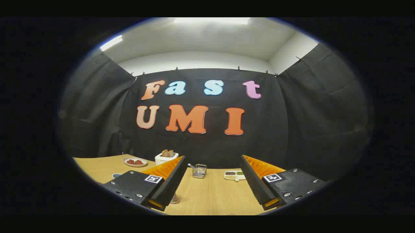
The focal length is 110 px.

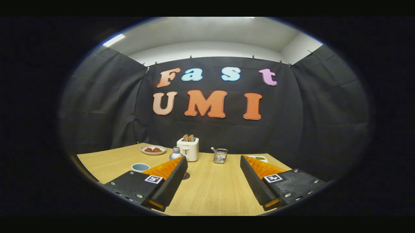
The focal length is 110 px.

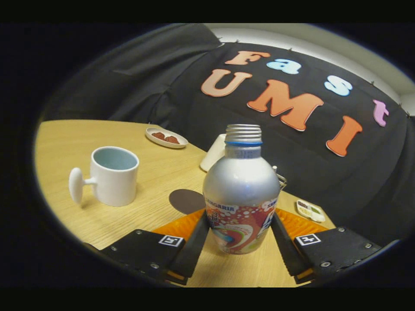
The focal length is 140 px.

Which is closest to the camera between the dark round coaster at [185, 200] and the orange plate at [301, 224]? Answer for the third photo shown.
orange plate
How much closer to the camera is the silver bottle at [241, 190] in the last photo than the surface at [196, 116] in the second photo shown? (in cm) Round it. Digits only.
85
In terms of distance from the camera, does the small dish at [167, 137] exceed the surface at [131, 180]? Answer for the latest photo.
Yes
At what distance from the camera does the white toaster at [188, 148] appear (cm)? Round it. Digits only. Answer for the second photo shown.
61
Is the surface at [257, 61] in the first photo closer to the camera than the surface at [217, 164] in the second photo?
No
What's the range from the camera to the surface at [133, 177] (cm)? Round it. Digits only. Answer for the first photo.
6
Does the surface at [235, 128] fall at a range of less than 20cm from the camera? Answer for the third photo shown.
Yes
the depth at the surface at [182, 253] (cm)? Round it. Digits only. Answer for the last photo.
7
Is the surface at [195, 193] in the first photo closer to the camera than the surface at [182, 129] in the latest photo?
Yes
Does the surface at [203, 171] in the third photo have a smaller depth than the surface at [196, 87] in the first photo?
Yes
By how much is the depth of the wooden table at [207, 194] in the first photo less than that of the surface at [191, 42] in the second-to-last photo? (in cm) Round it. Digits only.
103
